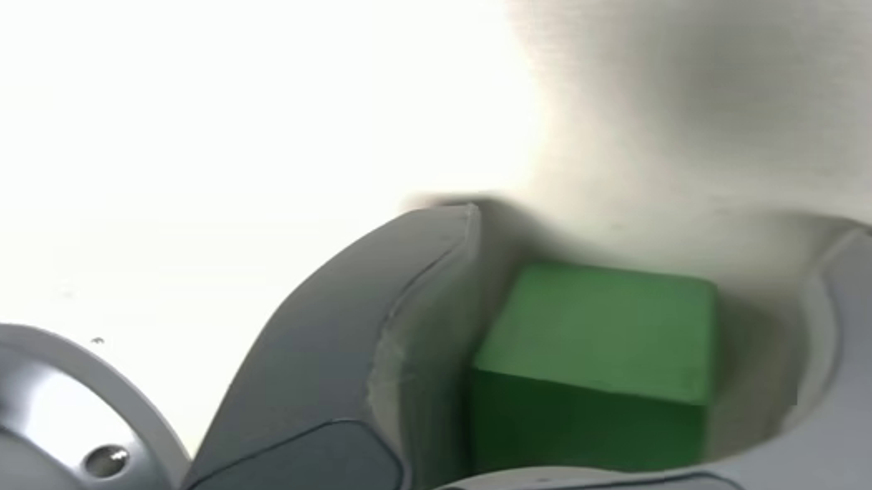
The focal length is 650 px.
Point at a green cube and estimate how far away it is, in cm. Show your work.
Location: (595, 362)
Edge pixels: (472, 366), (715, 366)
Size in pixels = 715 - 472 = 243 px
Physical size ≈ 4.1 cm
Distance from the camera = focal length × physical size / size in pixels = 650 × 4.1 / 243 = 11.0 cm
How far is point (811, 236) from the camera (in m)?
0.120
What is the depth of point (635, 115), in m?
0.120
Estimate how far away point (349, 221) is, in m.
0.153
